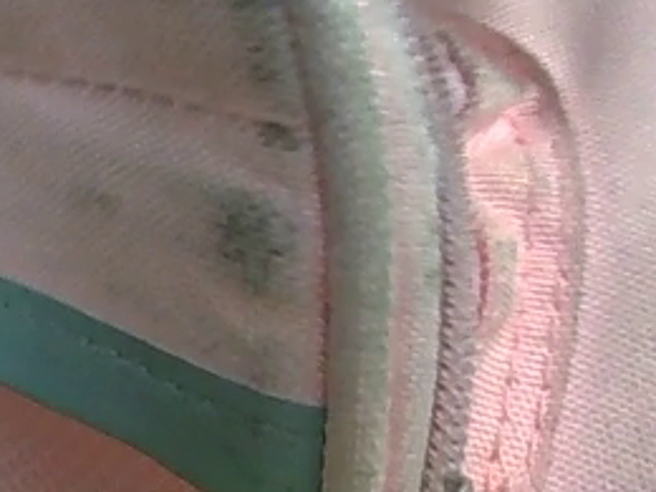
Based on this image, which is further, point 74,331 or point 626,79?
point 626,79

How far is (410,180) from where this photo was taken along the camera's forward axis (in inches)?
3.13

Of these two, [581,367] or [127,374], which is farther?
[581,367]

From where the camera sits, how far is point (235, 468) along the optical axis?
0.079 m

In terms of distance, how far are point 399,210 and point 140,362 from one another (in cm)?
2.7

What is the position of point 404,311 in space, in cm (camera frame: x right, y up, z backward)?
(0.6, -0.5, -7.7)

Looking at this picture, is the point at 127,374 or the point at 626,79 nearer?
the point at 127,374

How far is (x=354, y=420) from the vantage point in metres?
0.074

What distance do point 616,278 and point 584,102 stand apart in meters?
0.022

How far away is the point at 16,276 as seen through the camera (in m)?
0.098

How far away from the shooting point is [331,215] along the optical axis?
0.259 feet

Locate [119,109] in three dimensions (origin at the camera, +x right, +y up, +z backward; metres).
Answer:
(-0.020, 0.013, -0.097)

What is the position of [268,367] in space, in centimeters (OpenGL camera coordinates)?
(-0.5, -1.0, -8.0)

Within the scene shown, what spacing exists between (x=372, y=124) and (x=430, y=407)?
0.022 m

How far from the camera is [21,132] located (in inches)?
4.03

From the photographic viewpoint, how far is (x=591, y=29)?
0.126 meters

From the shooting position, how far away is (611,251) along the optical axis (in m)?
0.117

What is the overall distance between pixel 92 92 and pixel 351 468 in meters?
0.048

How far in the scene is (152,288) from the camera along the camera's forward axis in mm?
88
